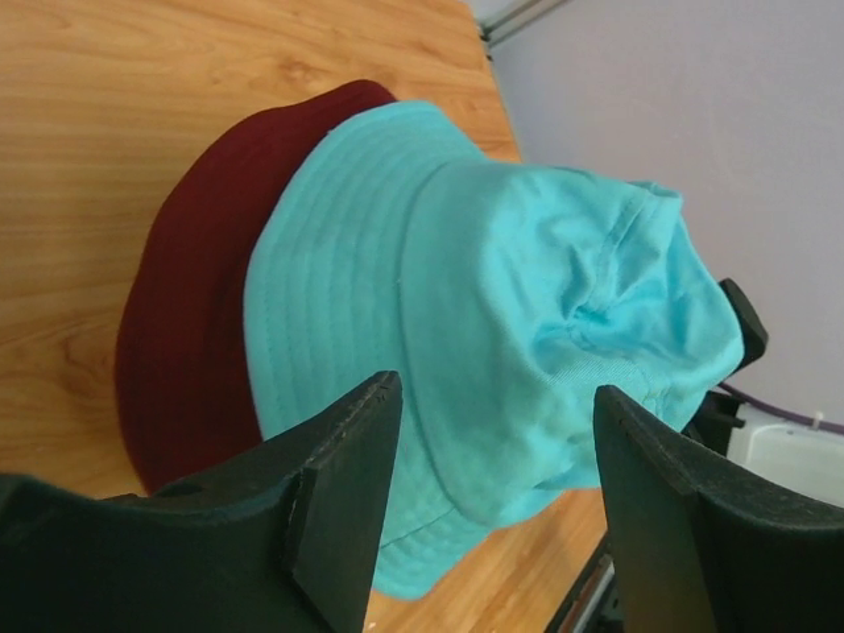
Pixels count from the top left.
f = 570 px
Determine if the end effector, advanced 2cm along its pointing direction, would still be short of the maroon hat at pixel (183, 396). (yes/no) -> Yes.
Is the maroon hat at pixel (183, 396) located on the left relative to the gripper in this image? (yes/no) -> Yes.
